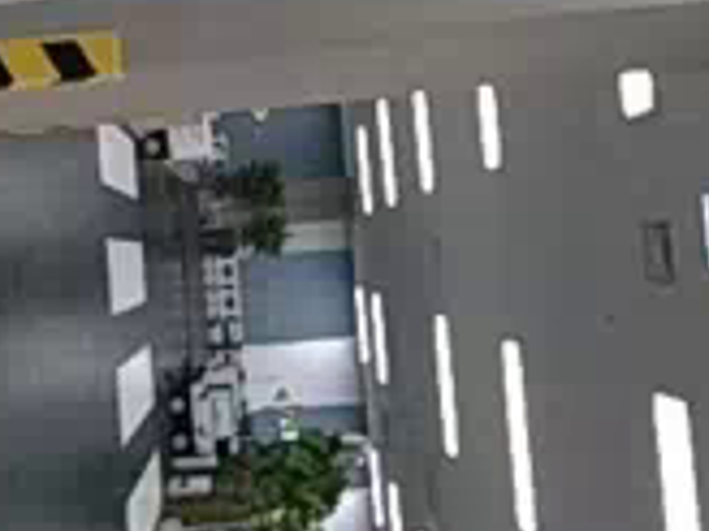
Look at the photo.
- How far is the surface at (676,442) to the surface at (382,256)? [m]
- 5.10 meters
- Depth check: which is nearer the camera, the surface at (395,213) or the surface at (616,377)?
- the surface at (616,377)
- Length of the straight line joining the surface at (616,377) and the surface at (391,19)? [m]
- 3.17 meters
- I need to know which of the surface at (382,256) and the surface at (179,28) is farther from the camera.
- the surface at (382,256)
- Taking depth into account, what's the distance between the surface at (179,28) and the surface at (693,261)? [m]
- 2.53 meters
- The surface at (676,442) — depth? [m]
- 4.11 meters
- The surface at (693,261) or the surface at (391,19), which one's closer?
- the surface at (391,19)
